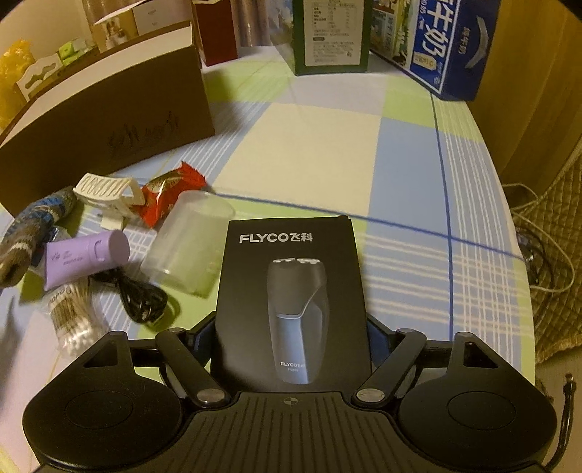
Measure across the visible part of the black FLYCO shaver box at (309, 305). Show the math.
Real span ≈ 6.9 cm
Endpoints: (217, 305), (364, 305)
Span in the image = 364 − 217 = 147 px
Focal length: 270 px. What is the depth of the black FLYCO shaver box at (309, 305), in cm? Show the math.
Distance = focal length × real span / span in the image = 270 × 6.9 / 147 = 12.7 cm
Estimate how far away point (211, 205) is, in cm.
21.3
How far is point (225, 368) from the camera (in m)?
0.109
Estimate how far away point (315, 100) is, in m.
0.328
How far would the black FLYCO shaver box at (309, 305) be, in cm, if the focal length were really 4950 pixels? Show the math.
Distance = focal length × real span / span in the image = 4950 × 6.9 / 147 = 232.3 cm
